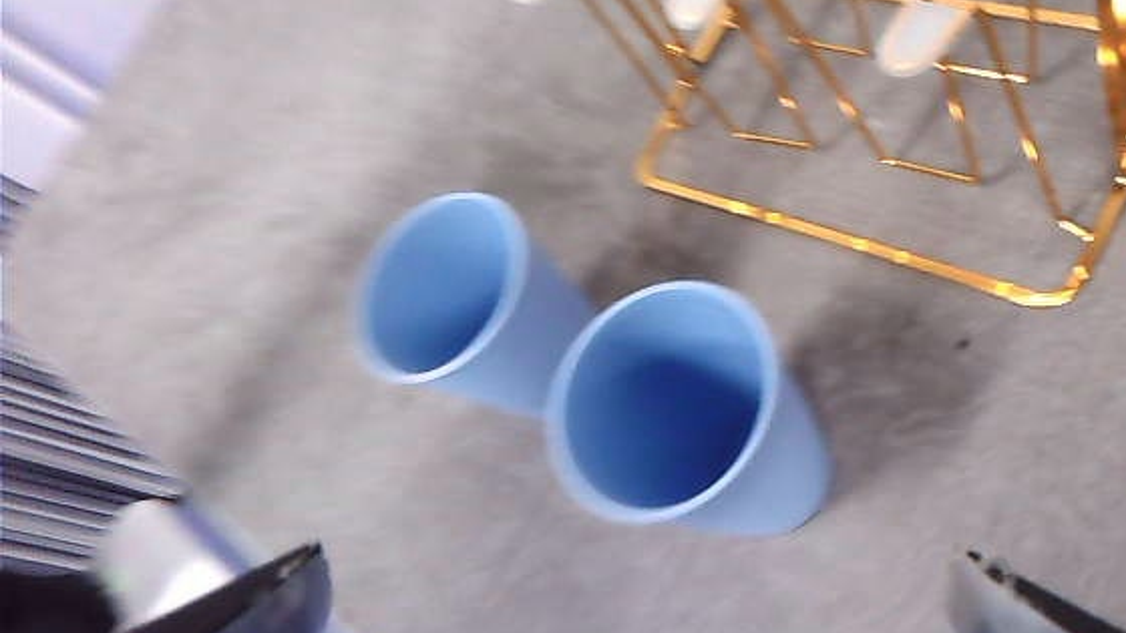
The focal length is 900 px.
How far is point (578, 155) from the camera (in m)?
0.50
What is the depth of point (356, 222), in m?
0.56
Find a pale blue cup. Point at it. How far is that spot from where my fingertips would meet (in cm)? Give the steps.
Where the fingertips would meet: pixel (658, 569), depth: about 13.4 cm
Pale blue cup: pixel (676, 418), depth: about 37.9 cm
Ahead = object depth - fingertip depth = 37.9 - 13.4 = 24.5 cm
Right of the fingertips: about 0.7 cm
Down from the fingertips: about -1.6 cm
Total distance = sqrt(ahead^2 + right^2 + down^2) = sqrt(24.5^2 + 0.7^2 + (-1.6)^2) = 24.6 cm
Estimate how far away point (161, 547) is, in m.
0.54
